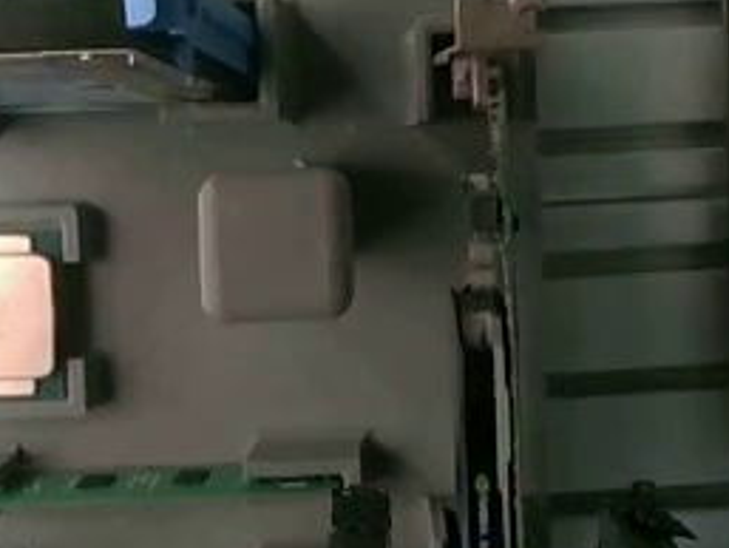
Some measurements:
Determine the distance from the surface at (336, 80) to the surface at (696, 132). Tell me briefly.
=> It comes to 0.118m.
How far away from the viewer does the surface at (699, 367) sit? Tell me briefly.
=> Around 0.364m.
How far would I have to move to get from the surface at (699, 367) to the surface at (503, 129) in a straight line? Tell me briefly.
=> Estimated: 0.132m.
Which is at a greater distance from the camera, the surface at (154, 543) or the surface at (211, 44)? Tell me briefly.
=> The more distant is the surface at (154, 543).
